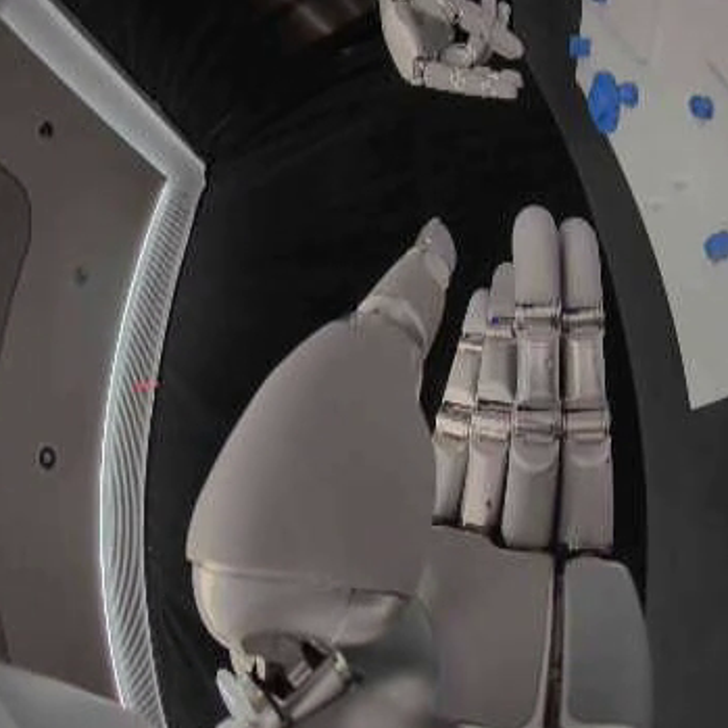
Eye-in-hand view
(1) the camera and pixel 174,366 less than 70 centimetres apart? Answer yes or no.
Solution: No.
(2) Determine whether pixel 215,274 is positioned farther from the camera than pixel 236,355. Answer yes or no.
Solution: Yes.
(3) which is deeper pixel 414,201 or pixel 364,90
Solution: Pixel 364,90.
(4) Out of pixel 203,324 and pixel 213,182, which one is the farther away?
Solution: Pixel 213,182.
